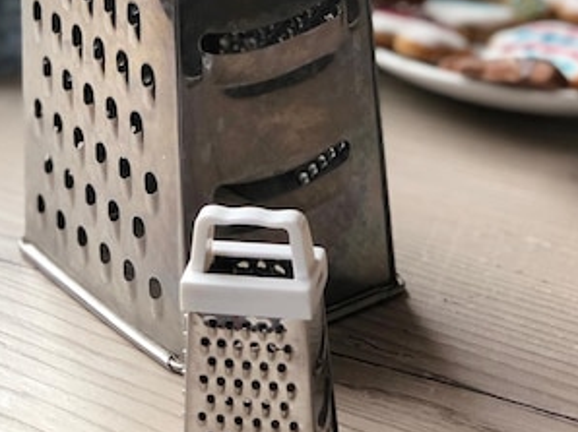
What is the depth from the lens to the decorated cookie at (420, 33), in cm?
79.7
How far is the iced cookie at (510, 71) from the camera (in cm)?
75.5
